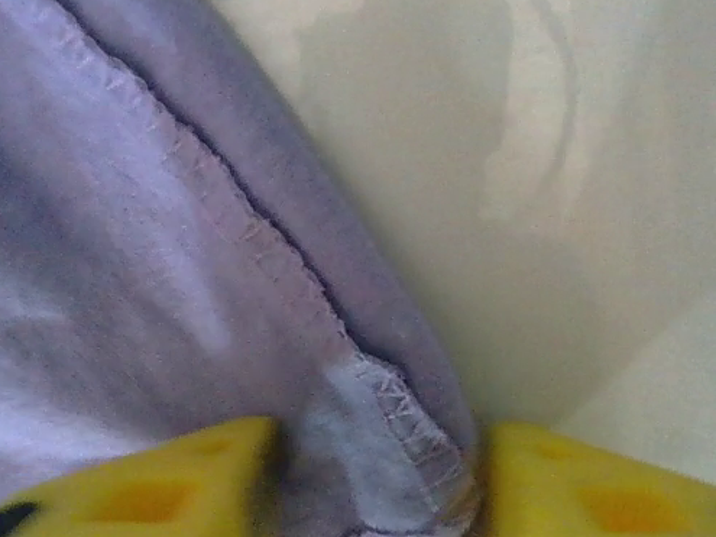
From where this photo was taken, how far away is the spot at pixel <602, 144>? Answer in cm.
7.8 cm
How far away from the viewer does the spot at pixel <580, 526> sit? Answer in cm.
6.2 cm
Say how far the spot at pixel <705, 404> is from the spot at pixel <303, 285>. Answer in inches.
2.6 in
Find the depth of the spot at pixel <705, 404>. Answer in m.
0.090 m
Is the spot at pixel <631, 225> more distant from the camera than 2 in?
Yes
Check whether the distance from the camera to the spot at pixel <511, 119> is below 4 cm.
No
